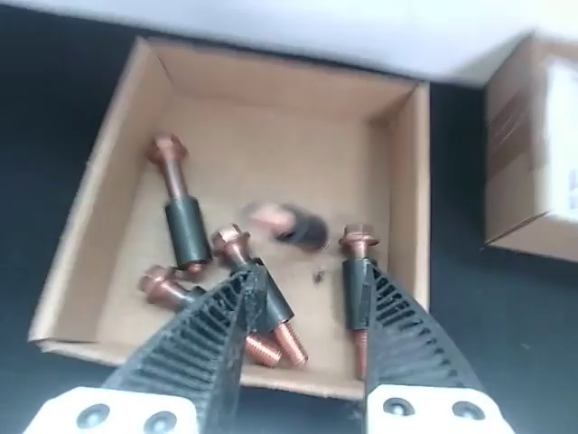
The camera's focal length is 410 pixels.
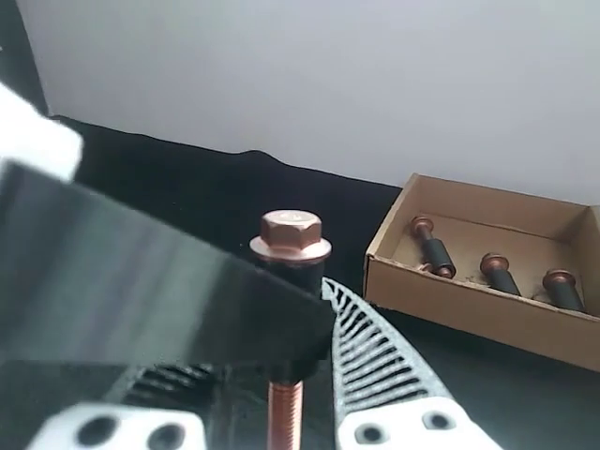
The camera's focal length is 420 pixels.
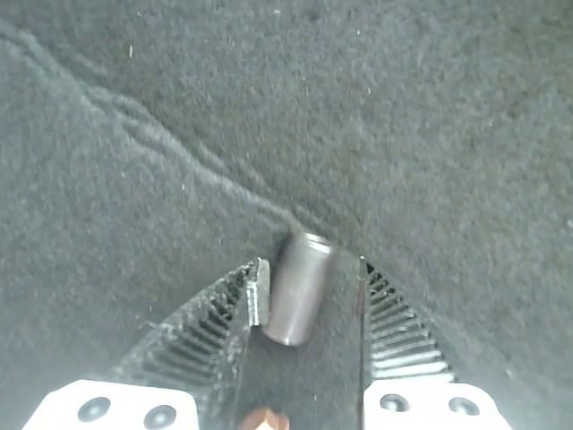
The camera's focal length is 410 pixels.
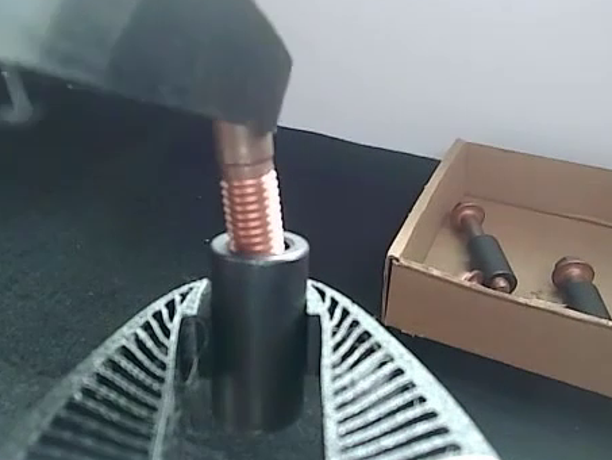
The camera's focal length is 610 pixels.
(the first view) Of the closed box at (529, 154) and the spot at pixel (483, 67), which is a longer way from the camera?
the spot at pixel (483, 67)
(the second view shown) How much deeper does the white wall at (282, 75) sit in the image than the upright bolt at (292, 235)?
13 inches
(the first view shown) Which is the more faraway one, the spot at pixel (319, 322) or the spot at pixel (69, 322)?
the spot at pixel (319, 322)
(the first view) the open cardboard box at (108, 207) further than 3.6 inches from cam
yes
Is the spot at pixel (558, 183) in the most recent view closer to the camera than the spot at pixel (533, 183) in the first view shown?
no
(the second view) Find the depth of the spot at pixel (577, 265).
13 inches
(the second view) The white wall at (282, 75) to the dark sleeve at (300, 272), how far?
15 inches
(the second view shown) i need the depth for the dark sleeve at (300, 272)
5 inches
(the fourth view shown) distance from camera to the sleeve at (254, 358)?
5 inches
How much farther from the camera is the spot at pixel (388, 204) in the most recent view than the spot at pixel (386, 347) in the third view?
12 inches
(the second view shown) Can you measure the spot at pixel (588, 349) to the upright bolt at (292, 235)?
9 inches
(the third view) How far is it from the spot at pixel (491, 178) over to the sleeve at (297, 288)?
3 inches
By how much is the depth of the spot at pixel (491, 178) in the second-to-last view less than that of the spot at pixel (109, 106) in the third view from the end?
17 inches
